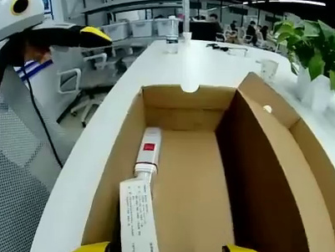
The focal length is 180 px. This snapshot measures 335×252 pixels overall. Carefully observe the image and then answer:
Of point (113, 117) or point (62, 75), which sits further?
point (62, 75)

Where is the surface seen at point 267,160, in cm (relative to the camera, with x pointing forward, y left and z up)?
(15.7, -10.1, -3.0)

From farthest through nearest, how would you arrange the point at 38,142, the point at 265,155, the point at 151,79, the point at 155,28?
the point at 155,28 → the point at 151,79 → the point at 38,142 → the point at 265,155

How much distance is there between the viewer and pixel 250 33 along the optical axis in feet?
16.295

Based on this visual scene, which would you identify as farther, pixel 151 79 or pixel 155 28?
pixel 155 28

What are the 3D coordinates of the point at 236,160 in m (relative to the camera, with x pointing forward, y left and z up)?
(0.229, -0.097, -0.045)

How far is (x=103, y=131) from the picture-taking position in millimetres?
327

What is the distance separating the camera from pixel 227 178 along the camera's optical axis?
226mm

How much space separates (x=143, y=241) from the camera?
0.341 feet

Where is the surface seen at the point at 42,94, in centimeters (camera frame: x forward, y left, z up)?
(153.5, 131.8, 41.6)

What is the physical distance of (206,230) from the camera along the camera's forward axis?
0.167m

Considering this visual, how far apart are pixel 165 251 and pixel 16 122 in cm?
28.1

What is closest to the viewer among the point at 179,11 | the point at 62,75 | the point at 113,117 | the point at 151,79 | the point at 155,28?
the point at 113,117

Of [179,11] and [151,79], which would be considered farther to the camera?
[179,11]

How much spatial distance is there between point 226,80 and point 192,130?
323mm

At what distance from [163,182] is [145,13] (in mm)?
5329

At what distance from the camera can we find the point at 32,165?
213 millimetres

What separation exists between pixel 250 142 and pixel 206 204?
0.093 m

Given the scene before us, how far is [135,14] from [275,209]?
471.7 cm

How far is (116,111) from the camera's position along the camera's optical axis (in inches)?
15.43

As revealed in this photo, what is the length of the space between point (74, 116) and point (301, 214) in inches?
85.71

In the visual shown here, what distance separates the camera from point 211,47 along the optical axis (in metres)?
1.119

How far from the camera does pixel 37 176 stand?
0.715 ft
